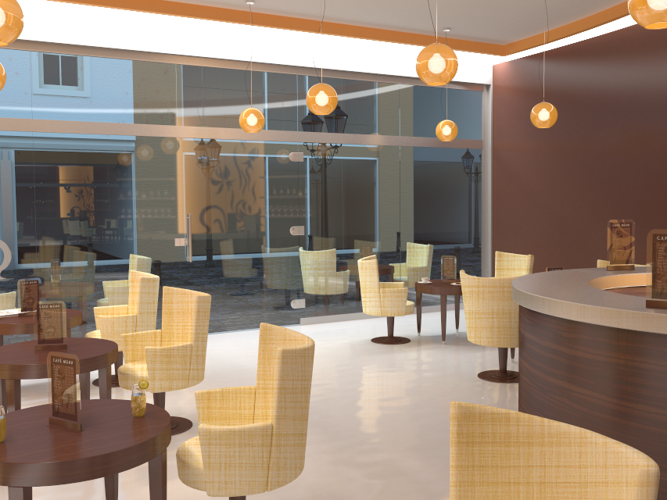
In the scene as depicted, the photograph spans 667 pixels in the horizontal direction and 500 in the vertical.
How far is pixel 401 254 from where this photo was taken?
33.6 ft

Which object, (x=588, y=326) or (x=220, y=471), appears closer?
(x=220, y=471)

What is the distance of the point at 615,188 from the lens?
342 inches

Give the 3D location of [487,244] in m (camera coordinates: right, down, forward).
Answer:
(2.45, -0.08, 10.96)

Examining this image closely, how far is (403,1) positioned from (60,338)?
542 centimetres

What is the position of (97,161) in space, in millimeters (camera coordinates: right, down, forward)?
(-2772, -1043, 8175)

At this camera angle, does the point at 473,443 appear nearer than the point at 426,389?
Yes

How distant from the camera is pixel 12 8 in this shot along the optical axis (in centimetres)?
350

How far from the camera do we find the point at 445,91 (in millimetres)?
10436

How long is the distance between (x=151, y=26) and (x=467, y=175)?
515 centimetres

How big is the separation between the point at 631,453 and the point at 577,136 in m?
8.09

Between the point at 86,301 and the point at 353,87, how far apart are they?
455 centimetres

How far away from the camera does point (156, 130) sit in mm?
8461

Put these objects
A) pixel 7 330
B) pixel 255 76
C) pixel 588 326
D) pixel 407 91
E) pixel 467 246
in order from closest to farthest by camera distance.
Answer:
pixel 588 326 → pixel 7 330 → pixel 255 76 → pixel 407 91 → pixel 467 246

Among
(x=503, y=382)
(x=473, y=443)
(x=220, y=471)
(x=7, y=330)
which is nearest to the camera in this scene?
(x=473, y=443)

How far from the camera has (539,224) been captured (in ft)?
32.7

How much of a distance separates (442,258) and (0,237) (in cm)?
511

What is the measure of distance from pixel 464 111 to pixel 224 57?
3.89 metres

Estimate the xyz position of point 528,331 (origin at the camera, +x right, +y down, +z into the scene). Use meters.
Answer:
(1.25, 0.52, 4.44)

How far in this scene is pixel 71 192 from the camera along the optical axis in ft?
26.5

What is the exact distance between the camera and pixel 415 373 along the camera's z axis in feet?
22.3

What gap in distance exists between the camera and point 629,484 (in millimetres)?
1805

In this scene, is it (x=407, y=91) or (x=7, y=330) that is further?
(x=407, y=91)
